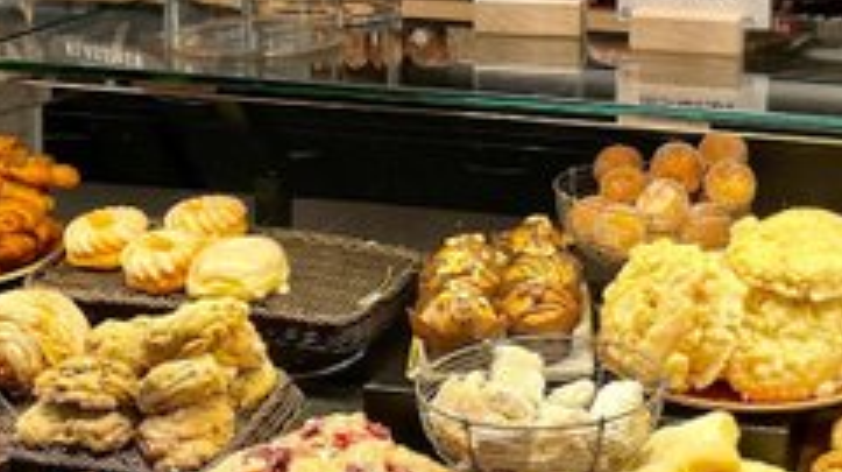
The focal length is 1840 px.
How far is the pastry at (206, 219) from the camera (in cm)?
211.3
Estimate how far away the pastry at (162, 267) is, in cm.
205.3
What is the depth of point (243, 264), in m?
2.031
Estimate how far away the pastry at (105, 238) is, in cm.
212.7
